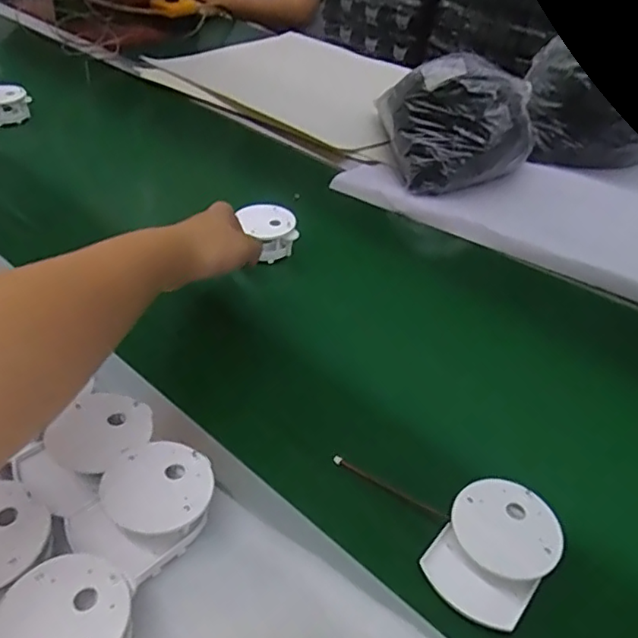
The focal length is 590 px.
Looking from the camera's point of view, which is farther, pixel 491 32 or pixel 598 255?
pixel 491 32

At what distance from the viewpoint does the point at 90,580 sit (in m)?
0.307

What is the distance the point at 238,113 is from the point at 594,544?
0.730 meters

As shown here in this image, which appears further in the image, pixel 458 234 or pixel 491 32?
pixel 491 32

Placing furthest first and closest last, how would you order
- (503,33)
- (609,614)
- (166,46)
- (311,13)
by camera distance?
(503,33)
(311,13)
(166,46)
(609,614)

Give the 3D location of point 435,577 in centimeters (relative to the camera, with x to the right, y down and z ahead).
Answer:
(6.9, 15.3, 35.2)

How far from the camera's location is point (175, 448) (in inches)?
14.79

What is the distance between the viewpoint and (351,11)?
91.22 inches

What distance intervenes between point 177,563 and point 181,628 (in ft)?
0.122

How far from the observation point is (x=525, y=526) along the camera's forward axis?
1.174 feet

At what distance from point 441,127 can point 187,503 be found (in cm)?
54.6

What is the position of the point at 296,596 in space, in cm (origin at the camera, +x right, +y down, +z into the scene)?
(-1.2, 15.3, 32.9)

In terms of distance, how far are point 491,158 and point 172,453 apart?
21.13 inches

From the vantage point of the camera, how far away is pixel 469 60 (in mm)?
742

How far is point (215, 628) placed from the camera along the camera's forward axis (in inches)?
12.65

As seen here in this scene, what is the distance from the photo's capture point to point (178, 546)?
351mm

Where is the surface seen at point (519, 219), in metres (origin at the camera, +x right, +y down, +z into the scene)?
(0.247, -0.123, 0.735)

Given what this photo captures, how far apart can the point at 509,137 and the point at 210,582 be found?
0.602 meters

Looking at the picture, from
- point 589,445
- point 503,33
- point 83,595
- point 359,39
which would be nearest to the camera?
point 83,595

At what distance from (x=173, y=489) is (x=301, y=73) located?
3.545ft

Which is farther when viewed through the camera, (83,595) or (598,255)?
(598,255)

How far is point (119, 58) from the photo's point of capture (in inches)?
41.69

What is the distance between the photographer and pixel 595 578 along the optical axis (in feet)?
2.261
